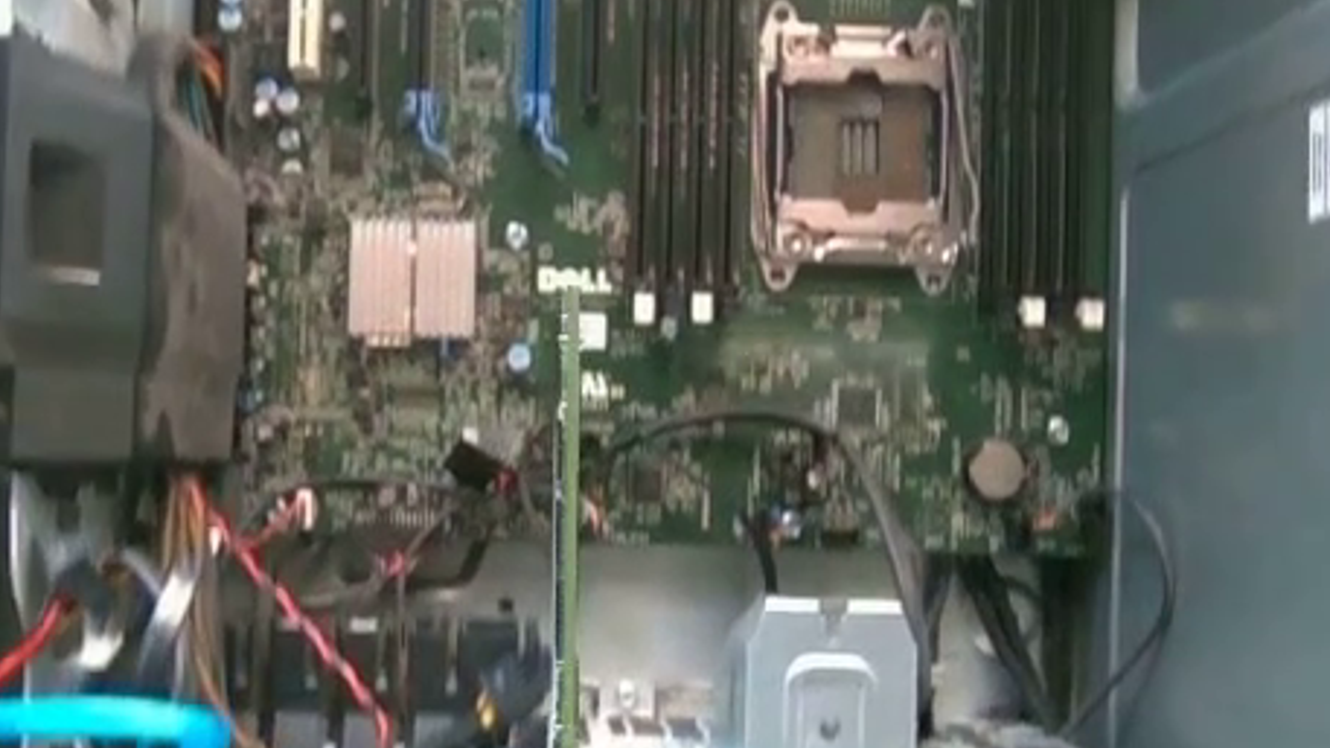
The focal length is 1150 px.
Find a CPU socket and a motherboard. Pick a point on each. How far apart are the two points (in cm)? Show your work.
CPU socket: at (854, 103), depth ≈ 40.6 cm
Motherboard: at (714, 39), depth ≈ 40.7 cm
Difference across the image ≈ 5.5 cm
Depth difference = 40.7 − 40.6 = 0.1 cm
Straight-line distance = √(difference across the image² + depth difference²) = √(5.5² + 0.1²) = 5.5 cm
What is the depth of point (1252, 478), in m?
0.33
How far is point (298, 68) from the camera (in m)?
0.40
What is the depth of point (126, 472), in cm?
33.4
